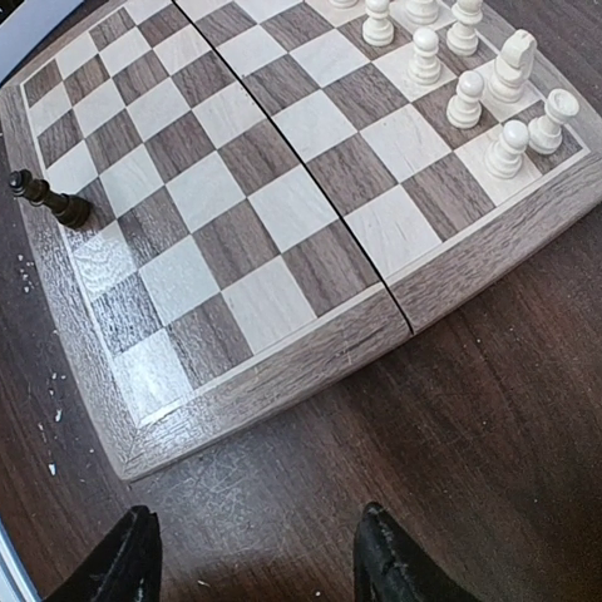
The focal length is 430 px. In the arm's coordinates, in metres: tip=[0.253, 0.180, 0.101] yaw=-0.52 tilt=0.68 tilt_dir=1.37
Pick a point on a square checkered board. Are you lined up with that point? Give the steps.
Square checkered board: at (212, 253)
Going straight down, the gripper lands at: (306, 465)
Gap right in the picture ≈ -0.033 m
Gap up in the picture ≈ 0.093 m
Picture right, in the arm's axes = (cos(yaw), sin(yaw)) = (cos(-0.52), sin(-0.52)) = (0.868, -0.497)
Picture up, in the arm's axes = (-sin(yaw), cos(yaw)) = (0.497, 0.868)
Move = gap right · picture right + gap up · picture up = -0.033 · (0.868, -0.497) + 0.093 · (0.497, 0.868) = (0.018, 0.097) m
New position = tip + move = (0.253, 0.180) + (0.018, 0.097) = (0.271, 0.277) m
Distance to move = √(0.018² + 0.097²) = 0.099 m
Lined up (within 0.02 m)? 0.099 ≥ 0.02, so no
